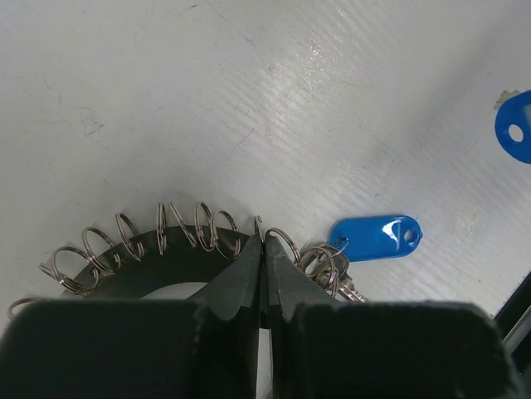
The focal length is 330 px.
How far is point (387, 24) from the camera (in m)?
0.15
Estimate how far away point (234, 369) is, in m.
0.06
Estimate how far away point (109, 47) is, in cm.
13.3
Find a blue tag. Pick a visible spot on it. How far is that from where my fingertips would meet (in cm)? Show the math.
Where the fingertips would meet: pixel (263, 242), depth ≈ 14.9 cm
Blue tag: pixel (380, 237), depth ≈ 16.2 cm
Forward = object depth - fingertip depth = 16.2 - 14.9 = 1.3 cm
Right of the fingertips ≈ 5.8 cm
Down from the fingertips ≈ -0.1 cm
Straight-line distance = sqrt(forward^2 + right^2 + down^2) = sqrt(1.3^2 + 5.8^2 + (-0.1)^2) = 5.9 cm
